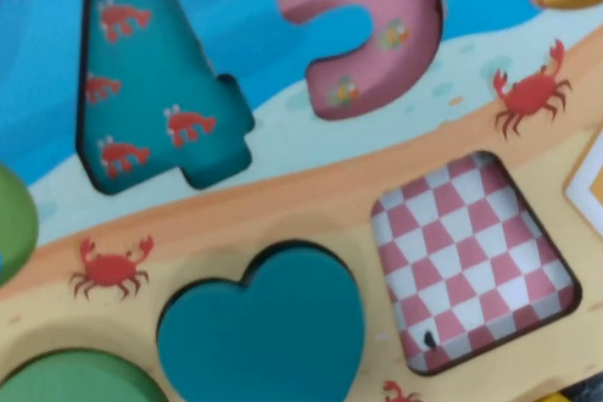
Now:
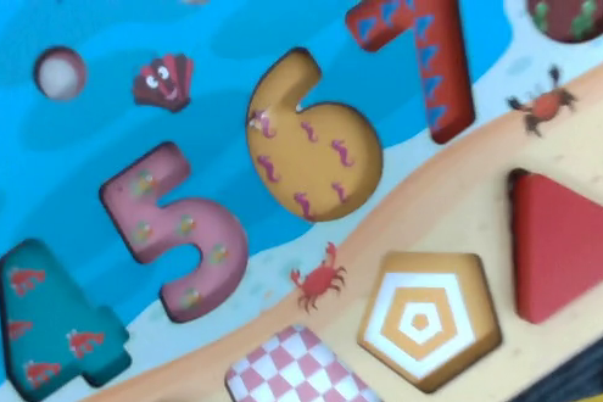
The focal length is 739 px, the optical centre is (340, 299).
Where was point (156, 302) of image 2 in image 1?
[300, 83]
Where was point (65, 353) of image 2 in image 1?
[158, 137]
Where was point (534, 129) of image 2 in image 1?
out of view
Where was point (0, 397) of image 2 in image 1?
[63, 177]
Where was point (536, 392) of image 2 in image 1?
out of view
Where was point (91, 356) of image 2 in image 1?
[195, 147]
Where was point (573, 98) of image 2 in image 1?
out of view
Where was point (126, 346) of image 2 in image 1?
[247, 138]
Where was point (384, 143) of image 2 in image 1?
out of view
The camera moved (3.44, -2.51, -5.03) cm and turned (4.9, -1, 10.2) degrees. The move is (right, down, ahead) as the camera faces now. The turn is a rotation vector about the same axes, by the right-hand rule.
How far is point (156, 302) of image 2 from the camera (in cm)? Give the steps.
In image 1: (300, 83)
Lens distortion: small
Without the rotation = (300, 83) rotated by (-4.9, 1, -10.2) degrees = (282, 159)
Shift in y = 159 − 302 = -143 px
Pixels from centre = 159 − 299 = -140 px
Depth = (focal length × move down − pixels from centre × move ahead) / shift = (739 × (-2.51) − (-140) × (-5.03)) / (-143) = (-1854.89 − 704.2) / (-143) = -2559.09 / (-143) = 17.9 cm
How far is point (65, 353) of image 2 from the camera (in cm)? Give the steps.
In image 1: (158, 137)
Lens distortion: small
Without the rotation = (158, 137) rotated by (-4.9, 1, -10.2) degrees = (154, 235)
Shift in y = 235 − 353 = -118 px
Pixels from centre = 235 − 299 = -64 px
Depth = (focal length × move down − pixels from centre × move ahead) / shift = (739 × (-2.51) − (-64) × (-5.03)) / (-118) = (-1854.89 − 321.92) / (-118) = -2176.81 / (-118) = 18.4 cm
